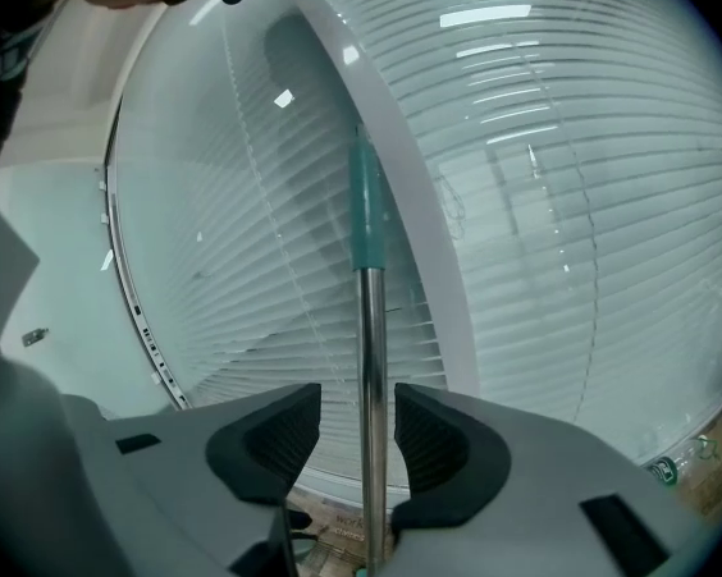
Tell me the distance between the camera and the spot at pixel (533,353).
a. 41.3 cm
b. 17.3 cm
c. 26.7 cm
d. 63.8 cm
b
i need the depth for the spot at pixel (522,177)
a. 12.5 cm
b. 26.5 cm
a
Is the spot at pixel (252,201) nearer to the point the photo was taken from than the spot at pixel (216,253)?
a. Yes
b. No
a
